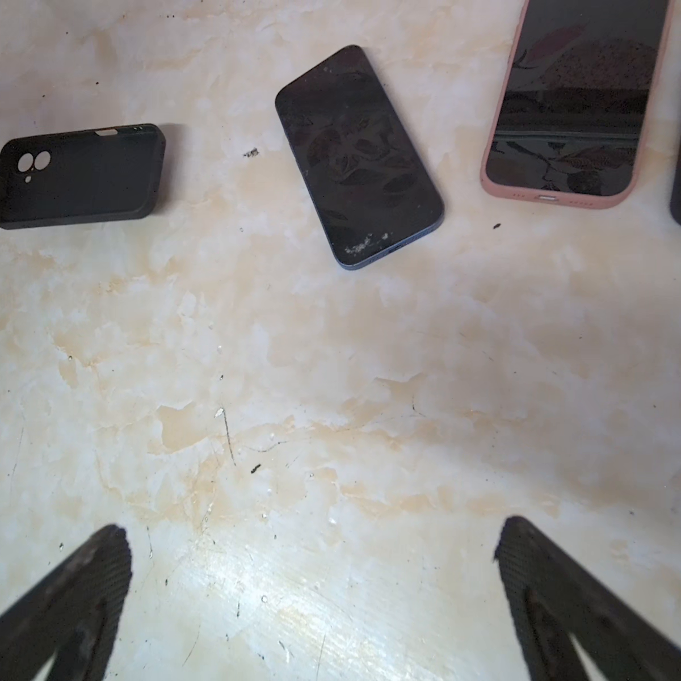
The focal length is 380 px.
The span of the bare phone from edge to edge is 71 mm.
The range from the camera to the bare phone is 248 mm.
The Euclidean distance from the bare phone located at [358, 156] to the black phone case located at [84, 176] measures 219 mm.
